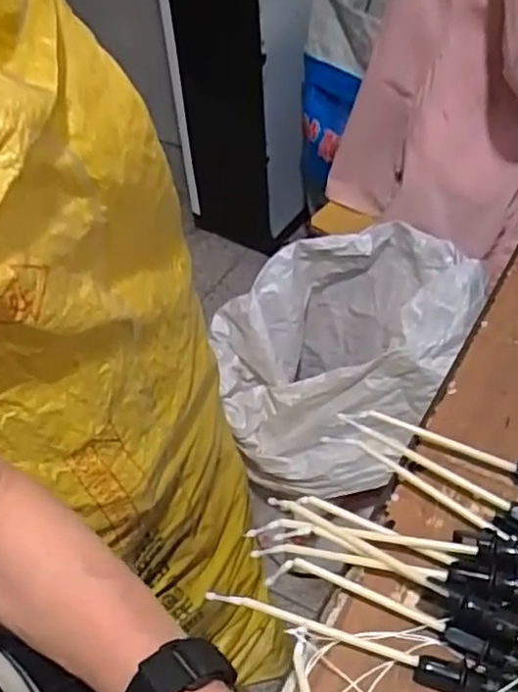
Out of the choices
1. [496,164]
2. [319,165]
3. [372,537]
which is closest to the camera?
[372,537]

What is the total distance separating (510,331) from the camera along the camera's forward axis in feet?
1.961

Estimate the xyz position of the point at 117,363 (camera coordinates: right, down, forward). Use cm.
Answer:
(-11.0, 2.1, 55.1)

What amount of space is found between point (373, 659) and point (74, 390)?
0.297 meters

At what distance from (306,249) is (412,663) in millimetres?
658

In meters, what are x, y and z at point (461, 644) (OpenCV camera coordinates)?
(0.127, 0.186, 0.379)

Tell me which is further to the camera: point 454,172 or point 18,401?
point 454,172

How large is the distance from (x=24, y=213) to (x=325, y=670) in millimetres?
322

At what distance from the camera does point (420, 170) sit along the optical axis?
94.0 centimetres

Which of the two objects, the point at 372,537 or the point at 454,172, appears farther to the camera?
the point at 454,172

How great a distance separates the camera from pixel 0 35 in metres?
0.638

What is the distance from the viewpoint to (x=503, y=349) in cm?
58.4

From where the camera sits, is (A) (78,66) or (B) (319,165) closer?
(A) (78,66)

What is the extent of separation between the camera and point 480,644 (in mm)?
374

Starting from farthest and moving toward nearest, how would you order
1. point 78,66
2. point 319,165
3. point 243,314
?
point 319,165 > point 243,314 > point 78,66

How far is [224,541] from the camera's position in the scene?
870 mm

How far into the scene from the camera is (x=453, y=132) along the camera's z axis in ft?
2.955

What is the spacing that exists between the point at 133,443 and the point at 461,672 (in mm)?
349

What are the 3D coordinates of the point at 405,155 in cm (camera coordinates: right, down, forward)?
(19.8, -23.3, 95.8)

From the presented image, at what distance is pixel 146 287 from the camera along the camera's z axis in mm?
576

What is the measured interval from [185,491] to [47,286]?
1.136ft

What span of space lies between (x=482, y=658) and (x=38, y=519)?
27.3cm

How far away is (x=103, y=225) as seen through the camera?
48.5 cm
